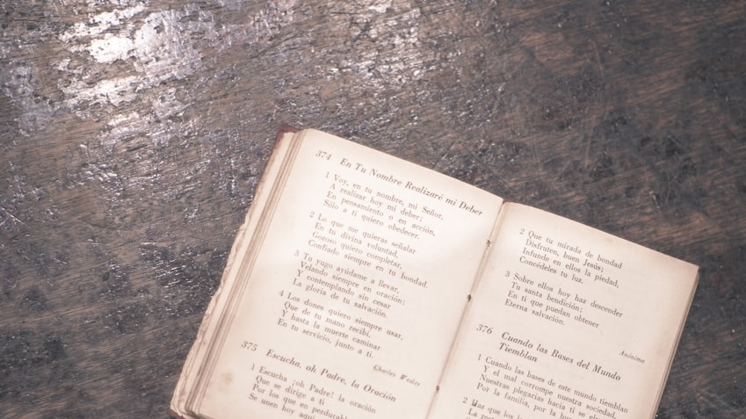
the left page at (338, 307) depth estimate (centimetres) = 48
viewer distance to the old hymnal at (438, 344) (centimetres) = 48
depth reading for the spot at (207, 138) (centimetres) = 49
